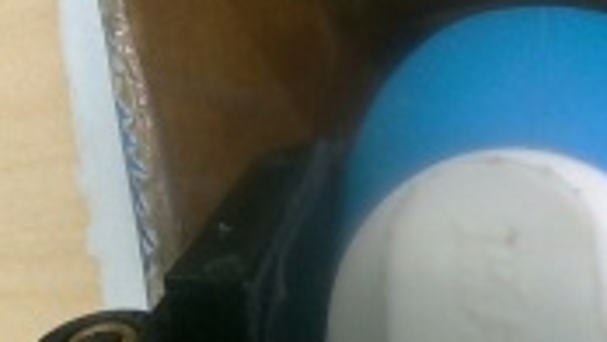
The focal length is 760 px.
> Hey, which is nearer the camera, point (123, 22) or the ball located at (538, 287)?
The ball located at (538, 287)
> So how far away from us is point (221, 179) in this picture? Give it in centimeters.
~9.7 cm
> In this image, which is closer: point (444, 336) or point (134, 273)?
Point (444, 336)
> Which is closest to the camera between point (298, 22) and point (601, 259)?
Point (601, 259)
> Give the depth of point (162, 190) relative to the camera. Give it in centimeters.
~10.5 cm
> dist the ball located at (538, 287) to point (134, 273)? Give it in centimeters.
~25.3 cm
